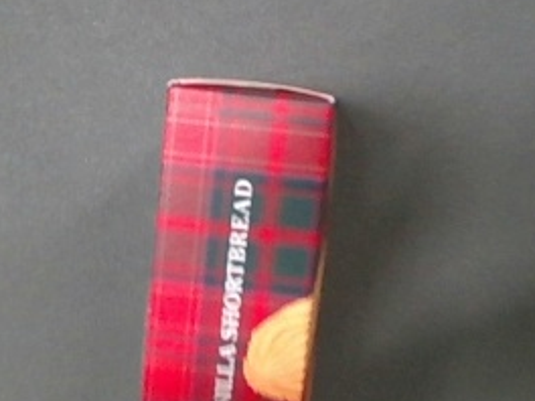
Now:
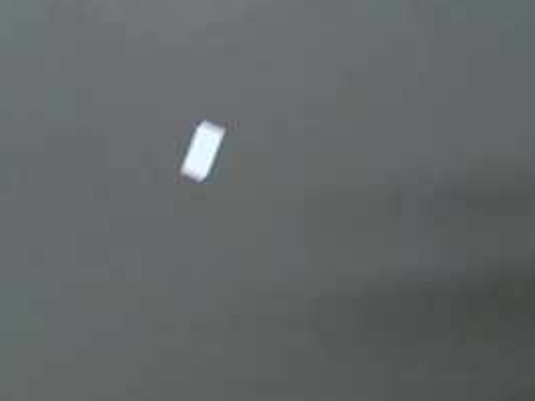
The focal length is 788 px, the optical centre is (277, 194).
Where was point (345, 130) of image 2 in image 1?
[504, 284]
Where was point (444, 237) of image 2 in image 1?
out of view
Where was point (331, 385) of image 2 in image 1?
out of view
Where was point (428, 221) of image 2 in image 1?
out of view
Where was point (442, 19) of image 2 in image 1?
out of view
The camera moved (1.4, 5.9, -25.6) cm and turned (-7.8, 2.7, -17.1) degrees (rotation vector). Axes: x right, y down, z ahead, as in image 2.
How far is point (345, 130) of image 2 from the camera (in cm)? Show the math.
Same point in image 1: (504, 284)
Lens distortion: small
With the camera's turn undone = (504, 284) rotated by (7.8, -2.7, 17.1) degrees = (443, 233)
Disparity in y = 233 − 130 = 103 px
Pixels from centre = 233 − 194 = 39 px
Depth = (focal length × move down − pixels from centre × move ahead) / disparity = (788 × 5.9 − 39 × (-25.6)) / 103 = (4649.2 − (-998.4)) / 103 = 5647.6 / 103 = 54.8 cm
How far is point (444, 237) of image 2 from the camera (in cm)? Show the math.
Same point in image 1: out of view, so can't triangulate
Estimated depth ≈ 56.2 cm
